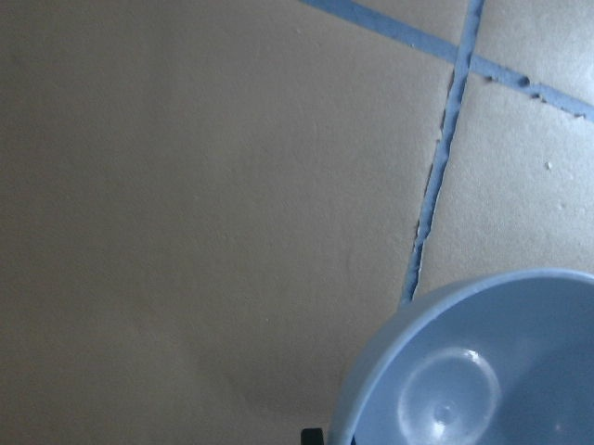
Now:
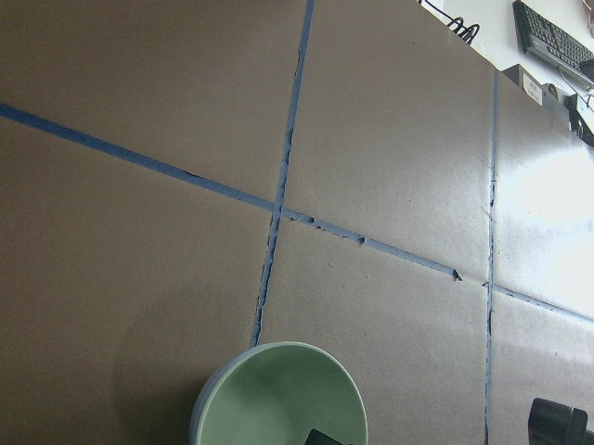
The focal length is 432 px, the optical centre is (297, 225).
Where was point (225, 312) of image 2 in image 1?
[359, 252]
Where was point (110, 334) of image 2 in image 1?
[156, 289]
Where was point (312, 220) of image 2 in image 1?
[525, 81]
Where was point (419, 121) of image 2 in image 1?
out of view
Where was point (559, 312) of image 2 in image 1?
out of view
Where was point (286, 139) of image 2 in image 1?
out of view
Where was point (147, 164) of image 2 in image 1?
out of view
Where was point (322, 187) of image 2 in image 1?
[549, 16]
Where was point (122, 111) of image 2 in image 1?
out of view
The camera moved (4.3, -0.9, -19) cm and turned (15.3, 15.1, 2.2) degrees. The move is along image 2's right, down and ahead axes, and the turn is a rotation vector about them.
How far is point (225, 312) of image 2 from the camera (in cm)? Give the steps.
In image 1: (359, 252)
Lens distortion: small
Without the rotation = (359, 252) rotated by (-15.3, -15.1, -2.2) degrees = (247, 373)
Shift in y = 373 − 312 = 61 px
Pixels from centre = 373 − 225 = 148 px
Depth = (focal length × move down − pixels from centre × move ahead) / shift = (432 × (-0.9) − 148 × (-19)) / 61 = (-388.8 − (-2812)) / 61 = 2423.2 / 61 = 39.7 cm
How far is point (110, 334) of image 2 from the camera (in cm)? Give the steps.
In image 1: (156, 289)
Lens distortion: small
Without the rotation = (156, 289) rotated by (-15.3, -15.1, -2.2) degrees = (-1, 444)
Shift in x = -1 − 110 = -111 px
Pixels from centre = -1 − 297 = -298 px
Depth = (focal length × move right − pixels from centre × move ahead) / shift = (432 × 4.3 − (-298) × (-19)) / (-111) = (1857.6 − 5662) / (-111) = -3804.4 / (-111) = 34.3 cm
